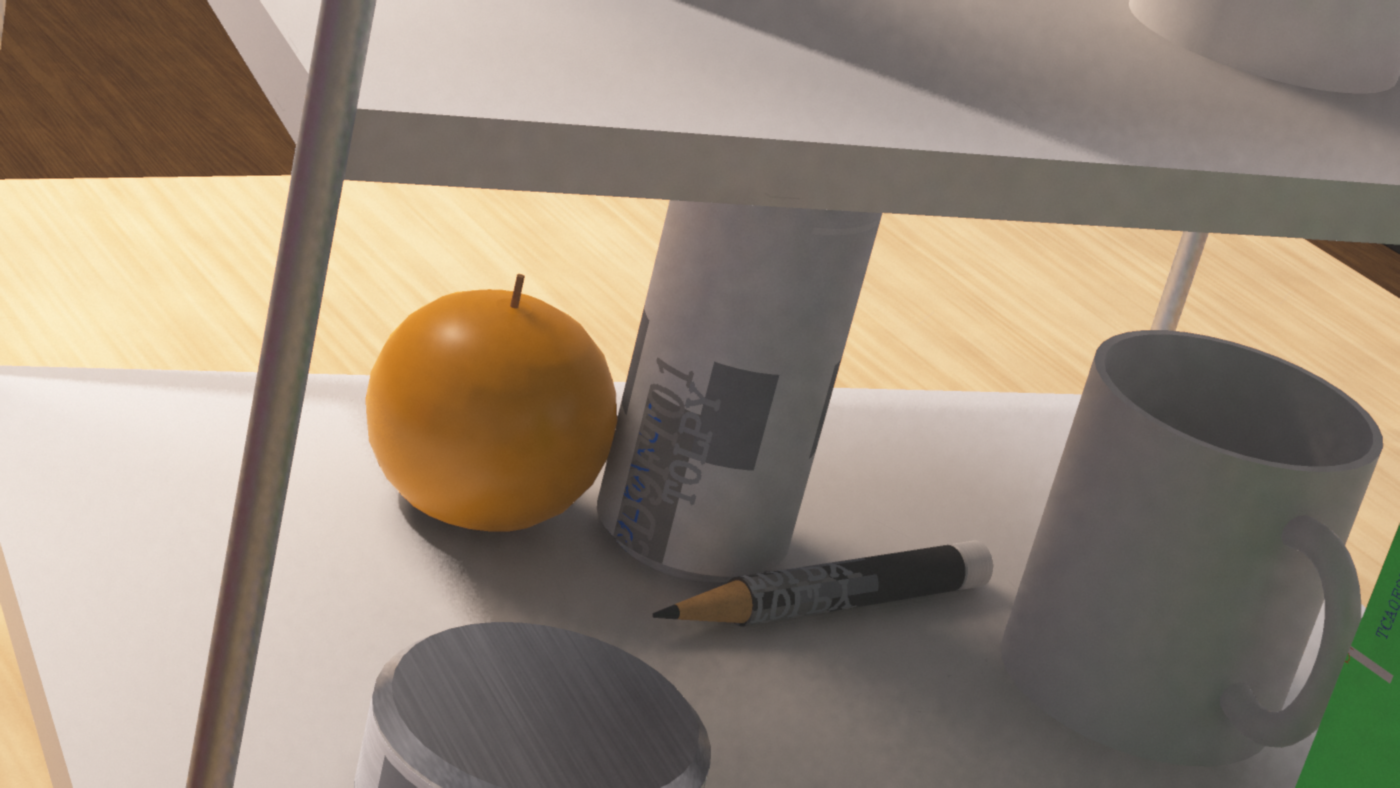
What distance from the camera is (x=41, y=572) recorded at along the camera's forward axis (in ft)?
2.30

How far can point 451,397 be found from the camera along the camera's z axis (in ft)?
2.42

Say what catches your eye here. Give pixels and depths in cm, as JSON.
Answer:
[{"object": "jar", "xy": [731, 384], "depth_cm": 74.4}, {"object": "marker", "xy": [839, 585], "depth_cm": 77.3}]

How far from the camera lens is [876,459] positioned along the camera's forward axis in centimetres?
88.4

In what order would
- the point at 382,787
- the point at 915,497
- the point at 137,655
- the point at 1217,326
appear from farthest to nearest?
the point at 1217,326 > the point at 915,497 > the point at 137,655 > the point at 382,787

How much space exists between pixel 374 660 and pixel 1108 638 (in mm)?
209

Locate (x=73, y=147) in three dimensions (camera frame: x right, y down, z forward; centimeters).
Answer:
(-80.0, -31.5, 329.1)

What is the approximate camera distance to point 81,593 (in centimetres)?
69.7

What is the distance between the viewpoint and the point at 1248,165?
1.766ft

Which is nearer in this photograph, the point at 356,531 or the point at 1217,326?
the point at 356,531

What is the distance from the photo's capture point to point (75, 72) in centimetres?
352.3

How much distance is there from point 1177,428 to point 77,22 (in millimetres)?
3132

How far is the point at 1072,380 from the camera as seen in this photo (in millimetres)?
1020

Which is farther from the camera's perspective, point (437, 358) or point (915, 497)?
point (915, 497)

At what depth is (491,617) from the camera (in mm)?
734

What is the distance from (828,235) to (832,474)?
0.511 feet

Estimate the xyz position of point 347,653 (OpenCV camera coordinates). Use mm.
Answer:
(-96, 70, 700)

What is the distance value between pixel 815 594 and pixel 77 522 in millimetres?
215
